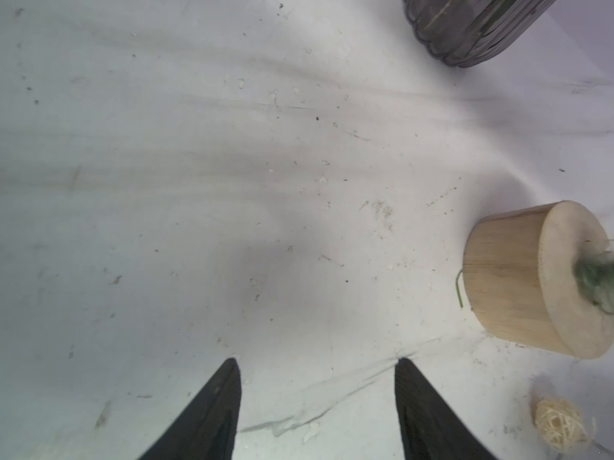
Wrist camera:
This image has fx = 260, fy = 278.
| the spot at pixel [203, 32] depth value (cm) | 15 |
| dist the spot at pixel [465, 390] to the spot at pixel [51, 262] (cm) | 24 |
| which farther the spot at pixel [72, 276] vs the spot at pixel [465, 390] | spot at pixel [465, 390] |
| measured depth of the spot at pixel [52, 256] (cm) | 11 |
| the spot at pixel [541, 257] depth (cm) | 15 |
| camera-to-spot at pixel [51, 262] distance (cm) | 11 |
